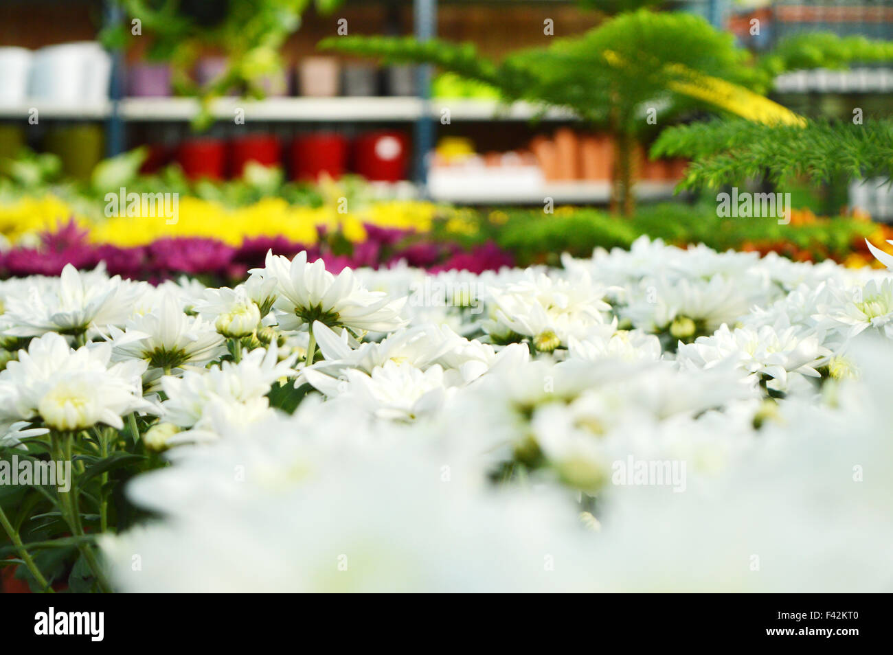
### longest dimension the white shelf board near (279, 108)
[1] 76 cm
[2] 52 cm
1

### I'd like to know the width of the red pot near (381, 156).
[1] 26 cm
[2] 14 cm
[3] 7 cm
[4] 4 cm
2

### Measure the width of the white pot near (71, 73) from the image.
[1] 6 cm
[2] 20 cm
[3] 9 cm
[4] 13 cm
2

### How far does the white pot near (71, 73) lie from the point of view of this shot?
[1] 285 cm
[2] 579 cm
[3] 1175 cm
1

